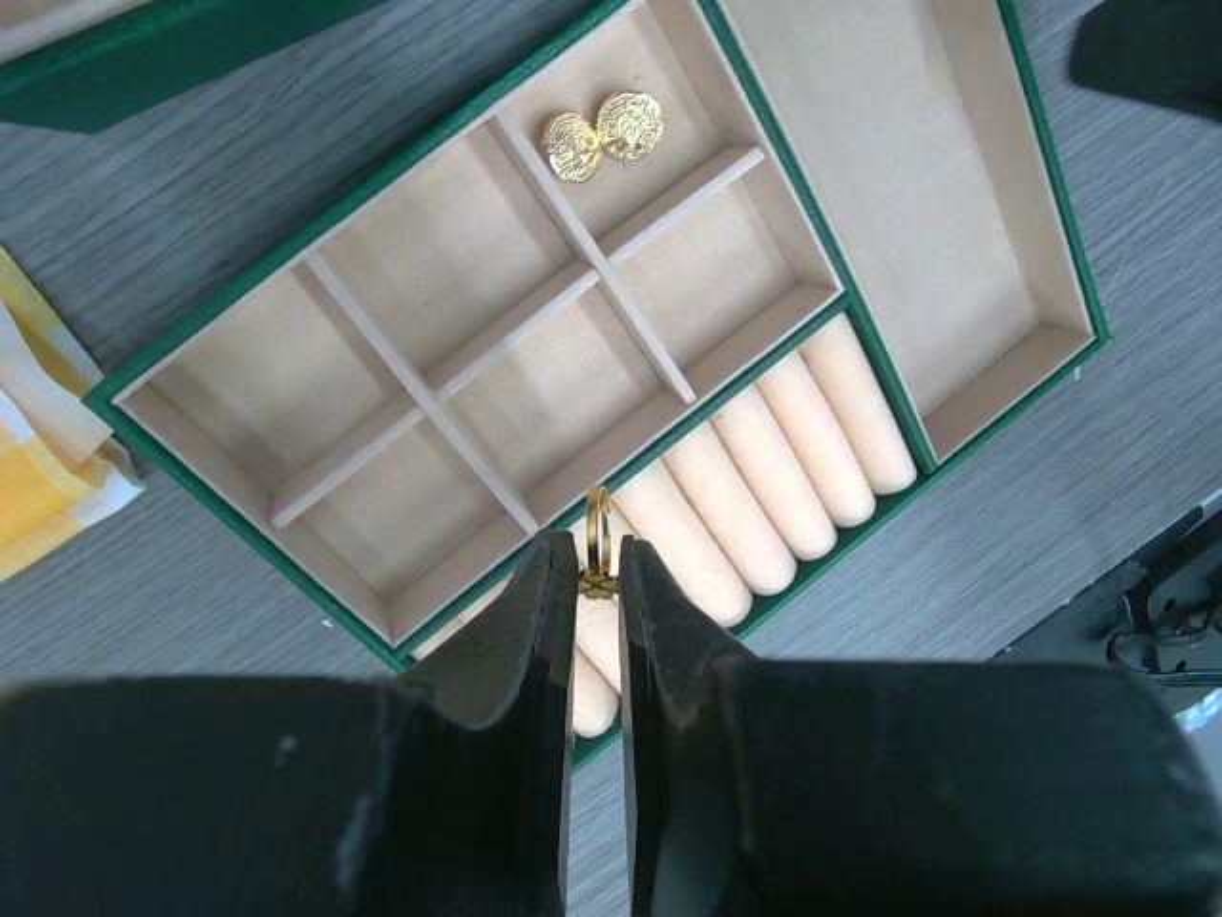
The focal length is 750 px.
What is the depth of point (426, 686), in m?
0.07
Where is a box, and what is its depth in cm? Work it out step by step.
Pixel: (485, 339)
Edges: (309, 595), (1024, 52)
Apparent size = √((1024 − 309)² + (595 − 52)²) = 898 px
Real size ≈ 21.6 cm
Depth = focal length × real size ÷ apparent size = 750 × 21.6 ÷ 898 = 18.0 cm
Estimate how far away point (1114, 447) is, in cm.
27.2
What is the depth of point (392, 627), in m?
0.19
